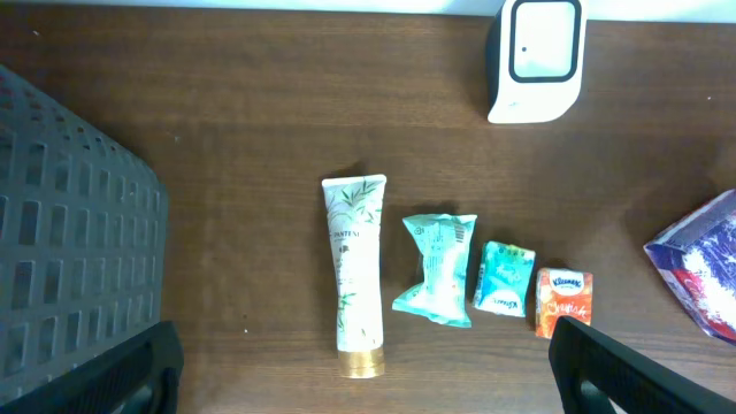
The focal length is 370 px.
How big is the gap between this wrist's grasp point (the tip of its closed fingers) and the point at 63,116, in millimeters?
293

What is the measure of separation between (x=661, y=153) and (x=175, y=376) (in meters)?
0.559

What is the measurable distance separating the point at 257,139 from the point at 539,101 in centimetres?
32.7

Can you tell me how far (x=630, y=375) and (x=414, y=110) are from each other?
1.371 ft

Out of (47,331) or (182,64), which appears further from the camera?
(182,64)

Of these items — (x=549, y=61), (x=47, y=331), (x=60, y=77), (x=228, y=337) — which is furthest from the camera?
(x=60, y=77)

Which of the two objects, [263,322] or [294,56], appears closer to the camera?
[263,322]

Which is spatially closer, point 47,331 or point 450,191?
point 47,331

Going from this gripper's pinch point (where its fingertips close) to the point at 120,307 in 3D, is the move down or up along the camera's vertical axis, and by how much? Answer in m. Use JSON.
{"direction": "down", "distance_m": 0.057}

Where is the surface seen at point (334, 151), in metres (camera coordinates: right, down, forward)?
(-0.042, -0.068, 0.450)

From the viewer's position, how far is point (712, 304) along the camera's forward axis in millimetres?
378

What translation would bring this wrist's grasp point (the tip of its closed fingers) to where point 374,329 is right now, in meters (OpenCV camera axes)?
(0.006, 0.092, 0.289)

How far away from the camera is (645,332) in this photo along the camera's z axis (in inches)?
16.90

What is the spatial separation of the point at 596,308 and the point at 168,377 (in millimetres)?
471

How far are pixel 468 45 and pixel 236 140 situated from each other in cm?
31.2

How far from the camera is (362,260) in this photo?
0.393 metres

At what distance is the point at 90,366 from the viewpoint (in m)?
0.069

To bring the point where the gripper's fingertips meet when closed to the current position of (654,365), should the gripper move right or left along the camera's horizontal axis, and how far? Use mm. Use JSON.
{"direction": "right", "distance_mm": 54}

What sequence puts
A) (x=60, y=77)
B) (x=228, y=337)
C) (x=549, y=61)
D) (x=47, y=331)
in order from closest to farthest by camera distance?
(x=47, y=331), (x=549, y=61), (x=228, y=337), (x=60, y=77)

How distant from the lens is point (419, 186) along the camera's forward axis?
1.465 ft

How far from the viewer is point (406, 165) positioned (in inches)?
17.69

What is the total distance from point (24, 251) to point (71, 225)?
1.78 inches

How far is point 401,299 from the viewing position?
39.3cm

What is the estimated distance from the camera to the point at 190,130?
449 millimetres

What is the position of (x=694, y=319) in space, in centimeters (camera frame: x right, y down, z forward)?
(37.2, 12.8, 42.3)

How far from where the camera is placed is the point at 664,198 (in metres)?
0.450

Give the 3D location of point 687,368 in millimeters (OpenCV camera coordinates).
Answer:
(366, 185, 425)
